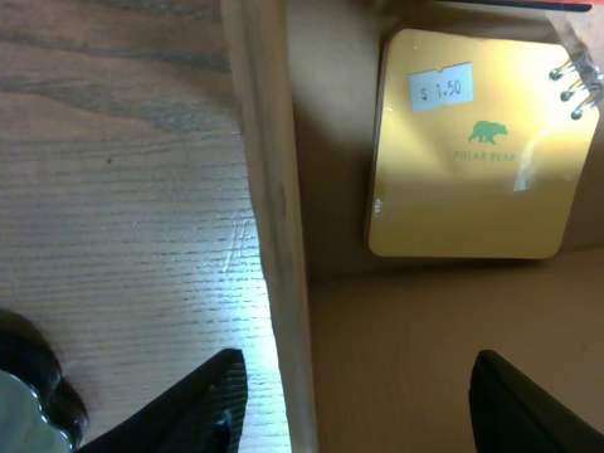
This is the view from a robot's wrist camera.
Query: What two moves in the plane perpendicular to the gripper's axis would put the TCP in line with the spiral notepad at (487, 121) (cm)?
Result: Right 4.8 centimeters, then up 4.2 centimeters.
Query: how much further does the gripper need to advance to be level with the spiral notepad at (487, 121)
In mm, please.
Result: Roughly 77 millimeters.
